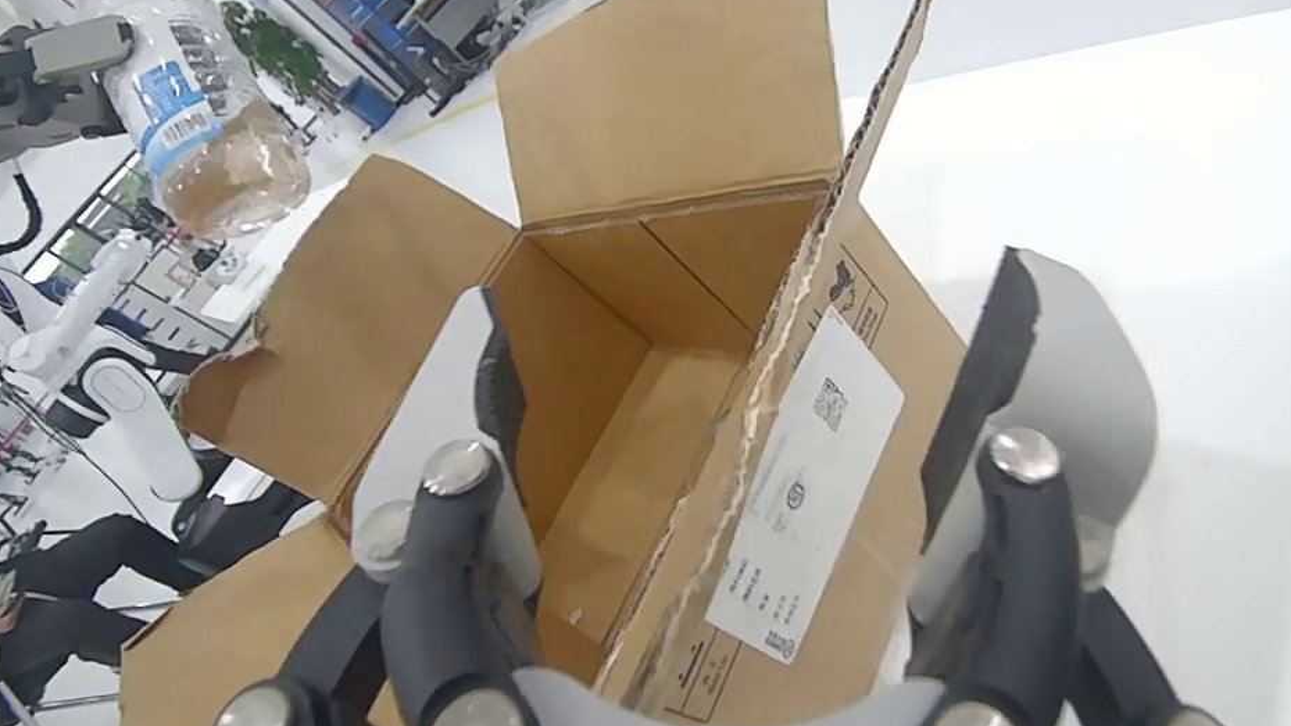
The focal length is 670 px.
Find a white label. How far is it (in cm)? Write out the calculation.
Location: (839, 411)
Edge pixels: (742, 639), (866, 345)
Apparent size = sqrt((866 - 742)**2 + (639 - 345)**2) = 319 px
Real size ~ 12.7 cm
Distance = focal length * real size / apparent size = 670 * 12.7 / 319 = 26.7 cm
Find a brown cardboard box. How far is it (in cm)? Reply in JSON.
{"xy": [690, 233], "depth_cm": 38.0}
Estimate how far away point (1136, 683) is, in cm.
7.1
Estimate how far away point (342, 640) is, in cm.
7.3
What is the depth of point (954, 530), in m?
0.077
